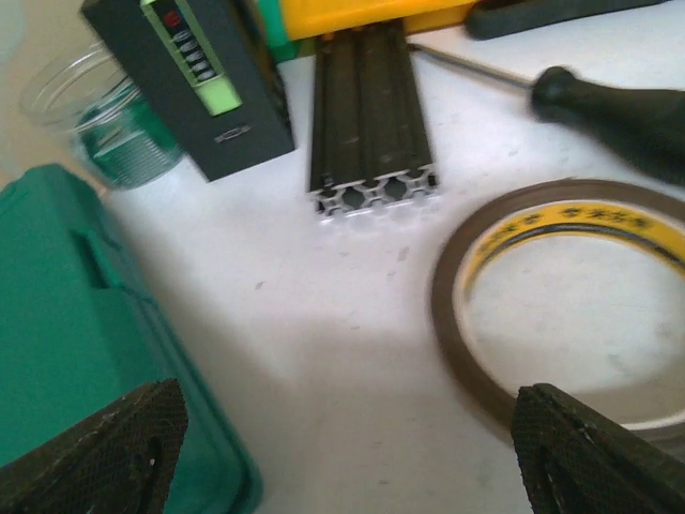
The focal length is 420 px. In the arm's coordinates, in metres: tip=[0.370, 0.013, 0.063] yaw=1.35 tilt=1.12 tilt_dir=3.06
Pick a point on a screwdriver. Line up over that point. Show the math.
Screwdriver: at (636, 122)
Where the gripper would land: (399, 460)
Offset right in the picture ≈ 0.104 m
Offset up in the picture ≈ 0.105 m
Picture right, in the arm's axes = (cos(yaw), sin(yaw)) = (cos(1.35), sin(1.35)) = (0.219, 0.976)
Picture up, in the arm's axes = (-sin(yaw), cos(yaw)) = (-0.976, 0.219)
Move = offset right × picture right + offset up × picture up = 0.104 × (0.219, 0.976) + 0.105 × (-0.976, 0.219) = (-0.080, 0.124) m
New position = tip + move = (0.370, 0.013) + (-0.080, 0.124) = (0.290, 0.137) m
Length of the move = √((-0.080)² + 0.124²) = 0.148 m
Already lined up (within 0.02 m)? 0.148 ≥ 0.02, so no
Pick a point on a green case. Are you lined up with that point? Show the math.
Green case: at (87, 334)
Where the gripper would land: (399, 460)
Offset right in the picture ≈ -0.097 m
Offset up in the picture ≈ 0.036 m
Picture right, in the arm's axes = (cos(yaw), sin(yaw)) = (cos(1.35), sin(1.35)) = (0.219, 0.976)
Picture up, in the arm's axes = (-sin(yaw), cos(yaw)) = (-0.976, 0.219)
Move = offset right × picture right + offset up × picture up = -0.097 × (0.219, 0.976) + 0.036 × (-0.976, 0.219) = (-0.056, -0.087) m
New position = tip + move = (0.370, 0.013) + (-0.056, -0.087) = (0.314, -0.074) m
Length of the move = √((-0.056)² + (-0.087)²) = 0.103 m
Lined up (within 0.02 m)? 0.103 ≥ 0.02, so no
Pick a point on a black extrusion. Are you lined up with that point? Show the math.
Black extrusion: at (371, 157)
Where the gripper would land: (399, 460)
Offset right in the picture ≈ 0.001 m
Offset up in the picture ≈ 0.124 m
Picture right, in the arm's axes = (cos(yaw), sin(yaw)) = (cos(1.35), sin(1.35)) = (0.219, 0.976)
Picture up, in the arm's axes = (-sin(yaw), cos(yaw)) = (-0.976, 0.219)
Move = offset right × picture right + offset up × picture up = 0.001 × (0.219, 0.976) + 0.124 × (-0.976, 0.219) = (-0.121, 0.028) m
New position = tip + move = (0.370, 0.013) + (-0.121, 0.028) = (0.249, 0.041) m
Length of the move = √((-0.121)² + 0.028²) = 0.124 m
Lined up (within 0.02 m)? 0.124 ≥ 0.02, so no
